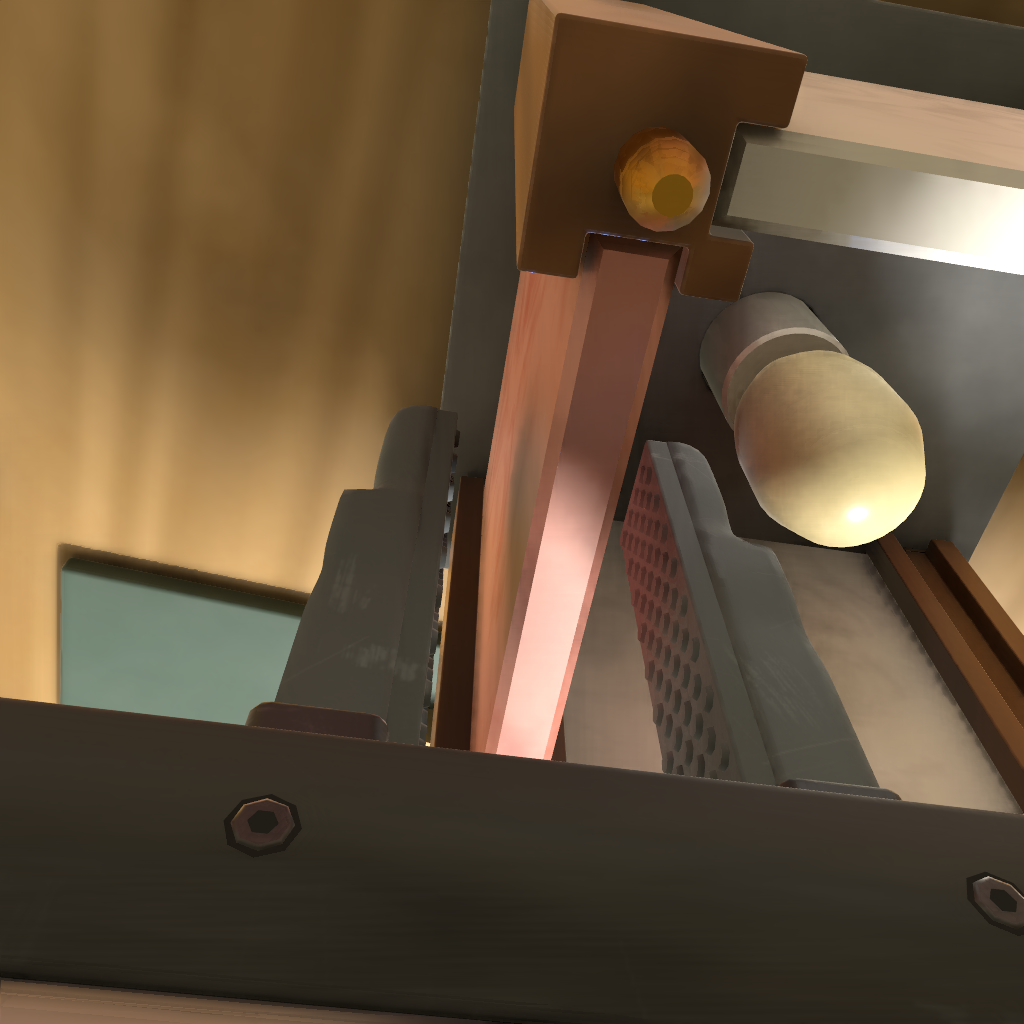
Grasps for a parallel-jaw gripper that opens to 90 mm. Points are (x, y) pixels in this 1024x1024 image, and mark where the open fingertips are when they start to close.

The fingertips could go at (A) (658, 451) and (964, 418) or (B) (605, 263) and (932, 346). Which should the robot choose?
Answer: A

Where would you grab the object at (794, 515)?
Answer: [[695, 492], [937, 345]]

